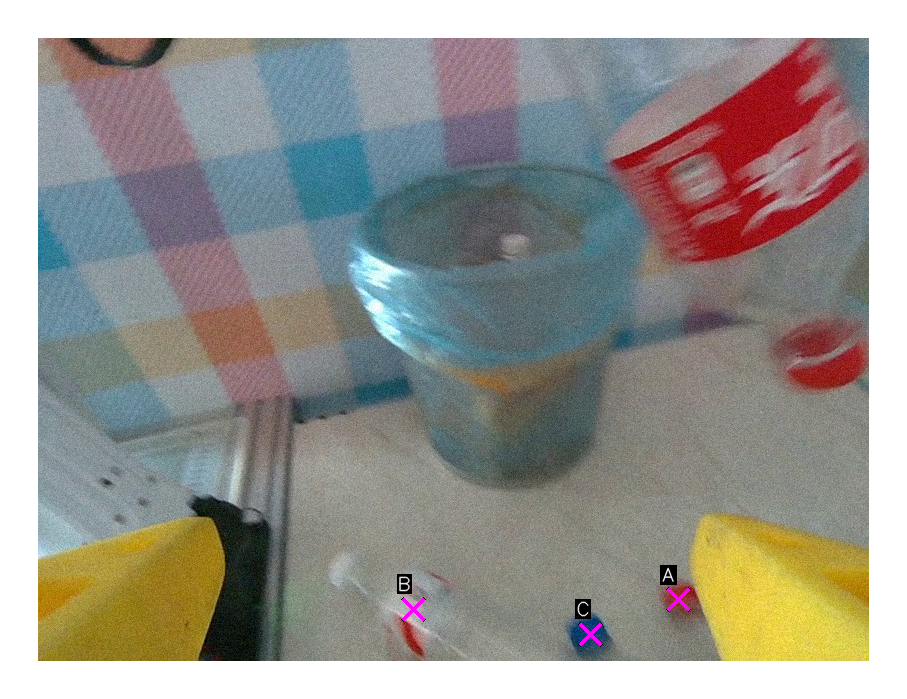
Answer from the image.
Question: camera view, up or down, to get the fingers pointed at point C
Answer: down

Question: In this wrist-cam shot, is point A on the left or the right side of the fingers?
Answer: right

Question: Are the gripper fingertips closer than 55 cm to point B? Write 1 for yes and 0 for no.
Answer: 1

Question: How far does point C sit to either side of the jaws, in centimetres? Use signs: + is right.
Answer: +11.1

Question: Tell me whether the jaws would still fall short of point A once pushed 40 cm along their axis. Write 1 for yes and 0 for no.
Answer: 0

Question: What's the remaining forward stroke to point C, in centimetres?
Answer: 19.5

